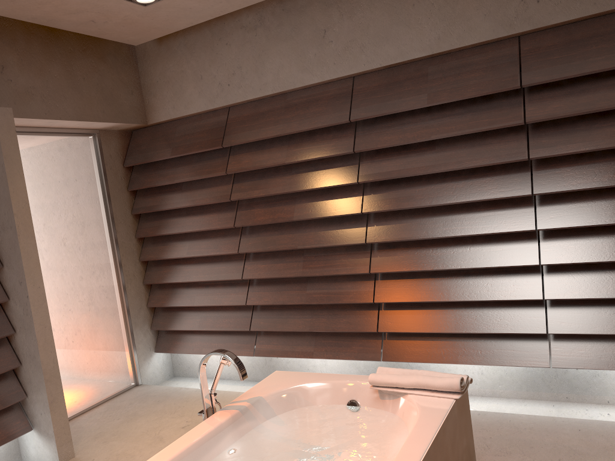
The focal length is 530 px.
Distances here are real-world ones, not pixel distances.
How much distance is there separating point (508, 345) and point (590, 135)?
1.22 m

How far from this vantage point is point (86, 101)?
364 centimetres

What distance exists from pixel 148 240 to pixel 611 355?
3.29 m

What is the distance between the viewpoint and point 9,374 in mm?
3028

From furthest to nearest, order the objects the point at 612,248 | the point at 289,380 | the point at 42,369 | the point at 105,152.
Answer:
the point at 105,152 → the point at 42,369 → the point at 612,248 → the point at 289,380

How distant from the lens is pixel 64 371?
3645 mm

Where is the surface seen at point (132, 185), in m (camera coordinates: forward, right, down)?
(4.20, -1.38, -0.35)

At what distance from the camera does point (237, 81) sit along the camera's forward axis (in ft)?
12.1

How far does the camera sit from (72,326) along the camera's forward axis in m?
3.73

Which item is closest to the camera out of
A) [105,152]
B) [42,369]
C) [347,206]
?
[42,369]

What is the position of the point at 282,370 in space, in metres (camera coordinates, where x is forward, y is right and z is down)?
(3.96, -0.19, 1.04)

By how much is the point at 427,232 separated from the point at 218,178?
1602 millimetres

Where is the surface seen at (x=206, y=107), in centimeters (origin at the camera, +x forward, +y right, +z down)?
(384, -73, -89)

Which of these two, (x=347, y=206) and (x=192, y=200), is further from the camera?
(x=192, y=200)

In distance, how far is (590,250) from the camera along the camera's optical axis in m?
2.75

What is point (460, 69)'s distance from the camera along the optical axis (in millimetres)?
2990

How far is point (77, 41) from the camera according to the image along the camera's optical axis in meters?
3.62

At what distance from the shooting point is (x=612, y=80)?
2.64 metres

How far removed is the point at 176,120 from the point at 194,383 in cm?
208

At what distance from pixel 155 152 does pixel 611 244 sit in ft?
10.2

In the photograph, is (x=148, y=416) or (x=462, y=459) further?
(x=148, y=416)

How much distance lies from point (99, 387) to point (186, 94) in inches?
87.8

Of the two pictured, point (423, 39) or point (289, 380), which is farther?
point (423, 39)
